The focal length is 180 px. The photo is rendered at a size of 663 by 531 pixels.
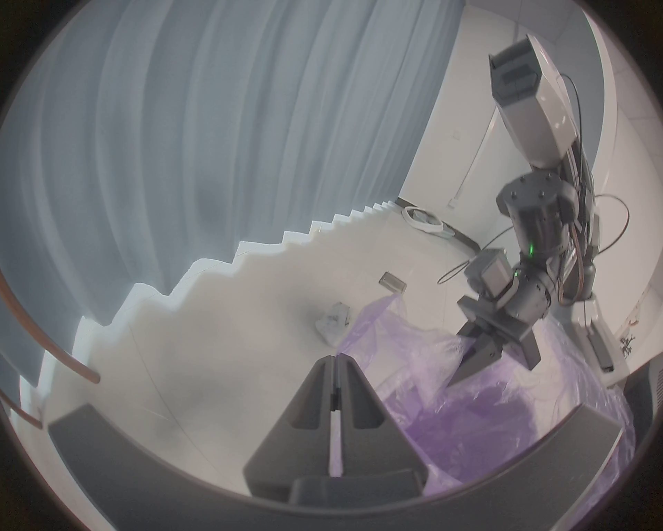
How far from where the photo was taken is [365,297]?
66.1 centimetres

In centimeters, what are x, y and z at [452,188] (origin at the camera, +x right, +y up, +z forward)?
(128.1, 80.9, 157.7)

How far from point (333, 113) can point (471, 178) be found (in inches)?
67.53

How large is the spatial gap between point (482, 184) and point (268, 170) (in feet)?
6.653

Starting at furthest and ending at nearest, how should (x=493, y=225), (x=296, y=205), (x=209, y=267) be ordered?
1. (x=493, y=225)
2. (x=296, y=205)
3. (x=209, y=267)

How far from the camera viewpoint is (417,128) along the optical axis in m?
1.242

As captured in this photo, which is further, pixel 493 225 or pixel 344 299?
pixel 493 225

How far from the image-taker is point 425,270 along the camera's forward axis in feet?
3.142

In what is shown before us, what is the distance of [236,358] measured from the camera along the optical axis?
1.212 ft

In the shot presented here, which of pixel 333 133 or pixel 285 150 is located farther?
pixel 333 133

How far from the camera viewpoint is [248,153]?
0.467 metres

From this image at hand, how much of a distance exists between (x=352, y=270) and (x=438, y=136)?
5.819 ft

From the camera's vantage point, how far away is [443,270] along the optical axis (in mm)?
1047

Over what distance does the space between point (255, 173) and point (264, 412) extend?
653 mm

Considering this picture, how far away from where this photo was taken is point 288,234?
84.3 centimetres

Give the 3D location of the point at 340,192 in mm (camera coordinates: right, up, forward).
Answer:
(55, 399, 938)

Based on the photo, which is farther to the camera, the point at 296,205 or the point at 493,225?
the point at 493,225

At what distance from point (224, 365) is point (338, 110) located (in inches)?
34.07

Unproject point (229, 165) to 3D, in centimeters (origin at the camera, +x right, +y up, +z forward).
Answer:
(-25.3, 25.0, 37.3)

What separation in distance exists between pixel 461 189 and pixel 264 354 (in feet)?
7.068

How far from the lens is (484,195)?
1.428 metres

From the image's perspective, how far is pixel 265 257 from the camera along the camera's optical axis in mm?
675

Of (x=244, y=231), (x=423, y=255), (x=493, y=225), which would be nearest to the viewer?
(x=244, y=231)
